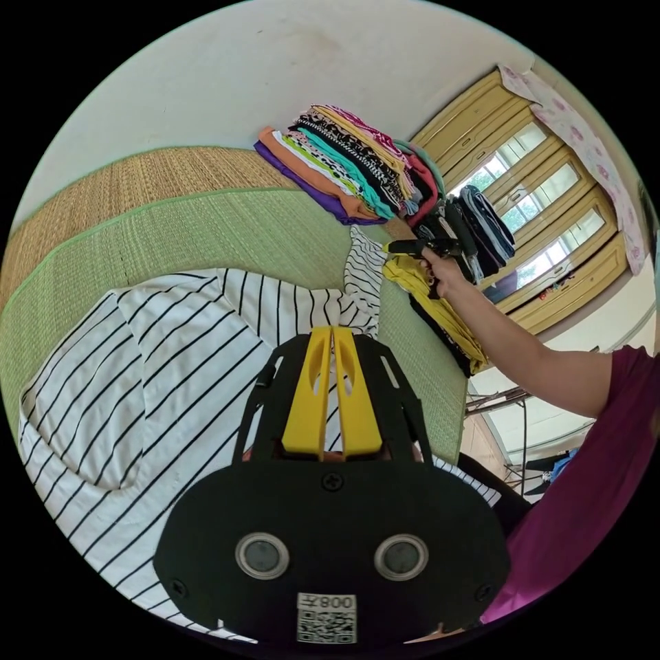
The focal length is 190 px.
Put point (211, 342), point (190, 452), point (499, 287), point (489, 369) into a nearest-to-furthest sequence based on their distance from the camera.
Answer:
point (190, 452) → point (211, 342) → point (499, 287) → point (489, 369)

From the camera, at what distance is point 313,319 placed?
1.339 ft

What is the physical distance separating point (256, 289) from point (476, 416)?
3499 mm

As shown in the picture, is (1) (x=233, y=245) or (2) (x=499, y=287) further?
(2) (x=499, y=287)

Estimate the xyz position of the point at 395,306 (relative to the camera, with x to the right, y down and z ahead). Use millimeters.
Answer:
(220, -102, 642)

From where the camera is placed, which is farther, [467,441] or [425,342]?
[467,441]

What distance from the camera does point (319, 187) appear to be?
25.02 inches

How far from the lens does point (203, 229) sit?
0.359 m

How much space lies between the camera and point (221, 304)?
1.012 feet

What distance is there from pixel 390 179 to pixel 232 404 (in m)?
0.871

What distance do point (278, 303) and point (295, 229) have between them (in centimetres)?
30.4

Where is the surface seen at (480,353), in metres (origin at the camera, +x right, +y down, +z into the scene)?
(0.598, 0.066, 0.639)

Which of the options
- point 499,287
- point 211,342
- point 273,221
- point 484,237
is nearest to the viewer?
point 211,342

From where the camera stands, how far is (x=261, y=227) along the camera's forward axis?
0.464 meters

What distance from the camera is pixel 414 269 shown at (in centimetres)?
68.5

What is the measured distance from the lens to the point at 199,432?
21.3cm

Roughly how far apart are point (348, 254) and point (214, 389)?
1.818 ft

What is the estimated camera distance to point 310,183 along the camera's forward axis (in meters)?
0.643

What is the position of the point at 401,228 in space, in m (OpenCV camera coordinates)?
(0.471, -0.731, 1.147)

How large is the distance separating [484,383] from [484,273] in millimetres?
2035

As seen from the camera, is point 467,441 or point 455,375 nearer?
point 455,375

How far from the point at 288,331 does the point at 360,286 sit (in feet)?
0.988

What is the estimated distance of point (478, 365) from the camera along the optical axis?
68.3 centimetres
